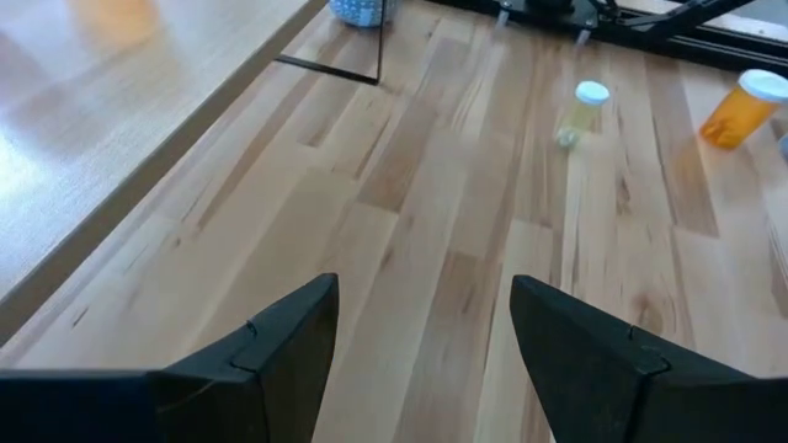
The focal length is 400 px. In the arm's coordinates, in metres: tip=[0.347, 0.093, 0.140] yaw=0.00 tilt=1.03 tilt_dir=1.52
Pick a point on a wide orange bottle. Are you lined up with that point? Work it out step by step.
Wide orange bottle: pixel (756, 97)
Spot straight below the gripper: (395, 423)
Gap right in the image ≈ 0.331 m
Gap up in the image ≈ 0.265 m
Image right, in the arm's axes = (cos(yaw), sin(yaw)) = (cos(0.00), sin(0.00)) = (1.000, 0.000)
Image up, in the arm's axes = (-sin(yaw), cos(yaw)) = (0.000, 1.000)
Move = gap right · image right + gap up · image up = 0.331 · (1.000, 0.000) + 0.265 · (0.000, 1.000) = (0.331, 0.265) m
Target = tip + move = (0.347, 0.093) + (0.331, 0.265) = (0.678, 0.358) m
Length of the move = √(0.331² + 0.265²) = 0.424 m
Lined up (within 0.02 m)? 0.424 ≥ 0.02, so no
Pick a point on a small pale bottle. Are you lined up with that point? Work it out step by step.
Small pale bottle: pixel (592, 94)
Spot straight below the gripper: (395, 423)
Gap right in the image ≈ 0.166 m
Gap up in the image ≈ 0.246 m
Image right, in the arm's axes = (cos(yaw), sin(yaw)) = (cos(0.00), sin(0.00)) = (1.000, 0.000)
Image up, in the arm's axes = (-sin(yaw), cos(yaw)) = (0.000, 1.000)
Move = gap right · image right + gap up · image up = 0.166 · (1.000, 0.000) + 0.246 · (0.000, 1.000) = (0.166, 0.246) m
Target = tip + move = (0.347, 0.093) + (0.166, 0.246) = (0.513, 0.339) m
Length of the move = √(0.166² + 0.246²) = 0.297 m
Lined up (within 0.02 m)? 0.297 ≥ 0.02, so no
